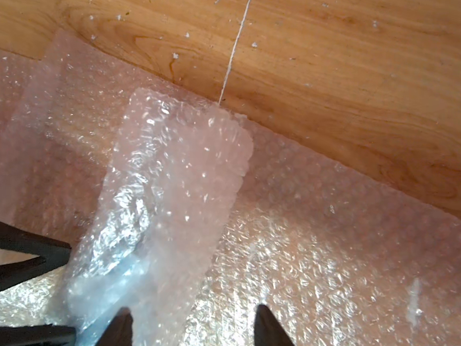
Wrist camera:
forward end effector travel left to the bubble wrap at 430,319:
48 mm
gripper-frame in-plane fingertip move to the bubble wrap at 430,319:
right: 145 mm and down: 65 mm
